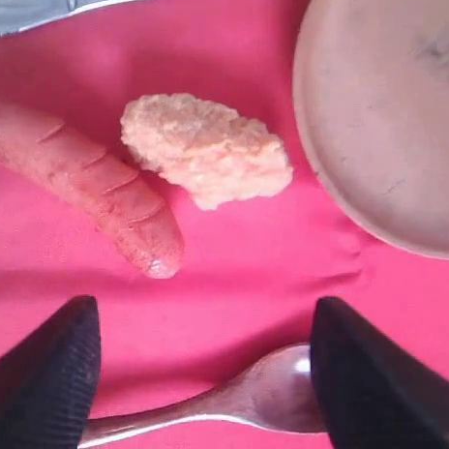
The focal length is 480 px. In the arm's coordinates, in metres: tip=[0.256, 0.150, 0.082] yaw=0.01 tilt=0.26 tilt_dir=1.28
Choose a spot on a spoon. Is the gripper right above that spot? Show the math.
Spoon: pixel (254, 402)
Going straight down, the gripper lands at: (188, 252)
Gap right in the image ≈ 0.029 m
Gap up in the image ≈ -0.065 m
Image right, in the arm's axes = (cos(yaw), sin(yaw)) = (cos(0.01), sin(0.01)) = (1.000, 0.010)
Image up, in the arm's axes = (-sin(yaw), cos(yaw)) = (-0.010, 1.000)
Move = gap right * image right + gap up * image up = 0.029 * (1.000, 0.010) + (-0.065) * (-0.010, 1.000) = (0.030, -0.065) m
New position = tip + move = (0.256, 0.150) + (0.030, -0.065) = (0.286, 0.085) m
Distance to move = sqrt(0.030^2 + (-0.065)^2) = 0.072 m
Lined up (within 0.02 m)? 0.072 >= 0.02, so no
